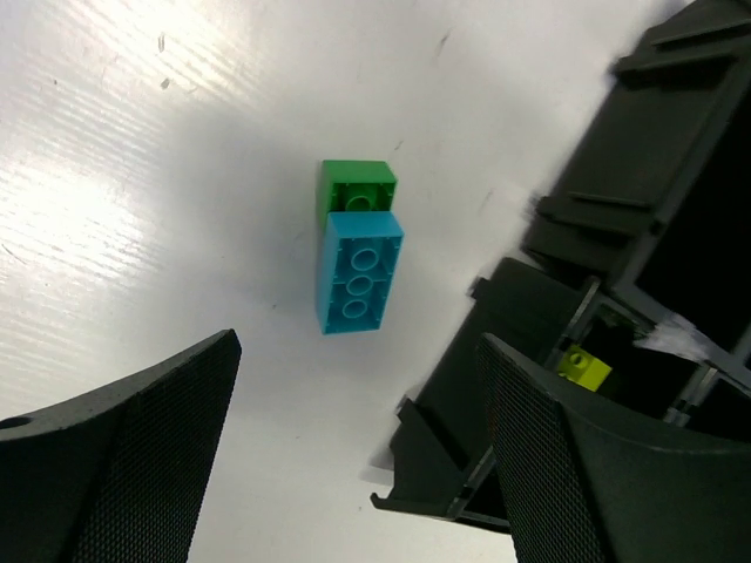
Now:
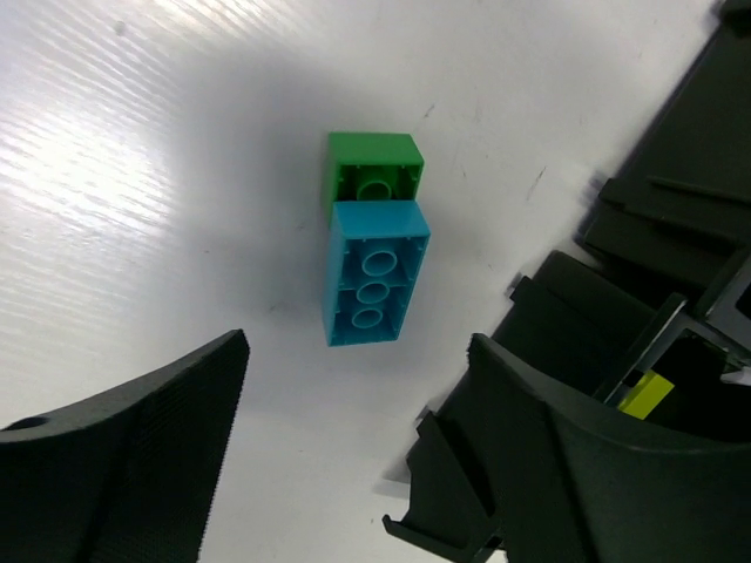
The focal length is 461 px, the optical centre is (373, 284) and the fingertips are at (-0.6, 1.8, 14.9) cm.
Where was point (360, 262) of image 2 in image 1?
[349, 259]
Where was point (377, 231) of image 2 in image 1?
[363, 232]
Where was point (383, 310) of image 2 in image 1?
[367, 301]
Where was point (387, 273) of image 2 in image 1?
[371, 269]
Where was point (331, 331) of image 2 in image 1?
[325, 320]
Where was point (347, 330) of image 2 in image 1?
[339, 319]
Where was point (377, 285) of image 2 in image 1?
[363, 279]
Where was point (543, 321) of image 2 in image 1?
[499, 312]
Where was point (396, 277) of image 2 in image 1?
[377, 272]
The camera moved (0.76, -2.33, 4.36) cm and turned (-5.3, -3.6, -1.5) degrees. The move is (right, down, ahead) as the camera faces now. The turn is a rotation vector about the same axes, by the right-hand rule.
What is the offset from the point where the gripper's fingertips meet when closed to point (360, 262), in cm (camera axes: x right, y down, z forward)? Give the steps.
Same point in image 1: (349, 259)
Lens distortion: small
With the camera's turn undone = (349, 259) rotated by (5.3, 3.6, 1.5) degrees = (379, 216)
Shift in y = 216 − 262 = -46 px
Pixels from centre = 216 − 284 = -68 px
Depth = (focal length × move down − pixels from centre × move ahead) ÷ shift = (461 × (-2.33) − (-68) × 4.36) ÷ (-46) = (-1074.13 − (-296.48)) ÷ (-46) = -777.65 ÷ (-46) = 16.9 cm
Right of the camera = (x − centre x) × depth ÷ focal length = (360 − 373) × 16.9 ÷ 461 = -0.5 cm
Down from the camera = (y − centre y) × depth ÷ focal length = (262 − 284) × 16.9 ÷ 461 = -0.8 cm
Offset = (right, down, depth) − fingertips = (-0.5, -0.8, 16.9) − (-0.6, 1.8, 14.9) = (0.1, -2.6, 2.0) cm
Between the fingers? no
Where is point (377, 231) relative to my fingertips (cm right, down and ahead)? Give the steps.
Same point in image 1: (363, 232)
Lens distortion: small
With the camera's turn undone = (363, 232) rotated by (5.3, 3.6, 1.5) degrees = (394, 188)
Shift in y = 188 − 231 = -43 px
Pixels from centre = 188 − 284 = -96 px
Depth = (focal length × move down − pixels from centre × move ahead) ÷ shift = (461 × (-2.33) − (-96) × 4.36) ÷ (-43) = (-1074.13 − (-418.56)) ÷ (-43) = -655.57 ÷ (-43) = 15.2 cm
Right of the camera = (x − centre x) × depth ÷ focal length = (377 − 373) × 15.2 ÷ 461 = 0.1 cm
Down from the camera = (y − centre y) × depth ÷ focal length = (231 − 284) × 15.2 ÷ 461 = -1.7 cm
Offset = (right, down, depth) − fingertips = (0.1, -1.7, 15.2) − (-0.6, 1.8, 14.9) = (0.7, -3.5, 0.3) cm
Between the fingers? no
